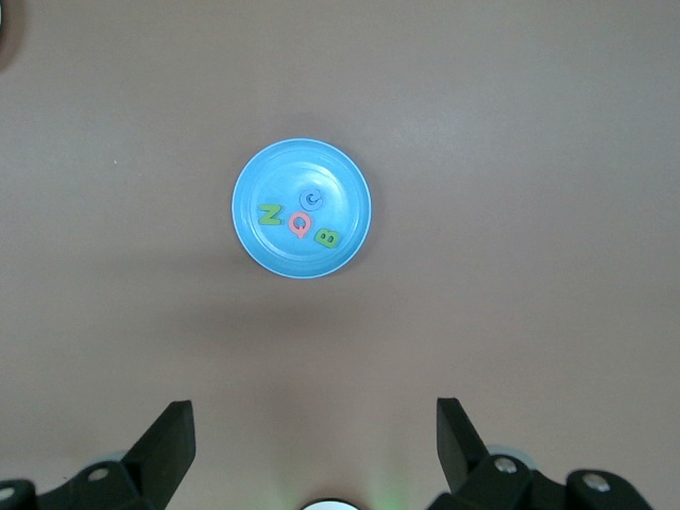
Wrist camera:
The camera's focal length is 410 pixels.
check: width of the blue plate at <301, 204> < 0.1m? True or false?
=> false
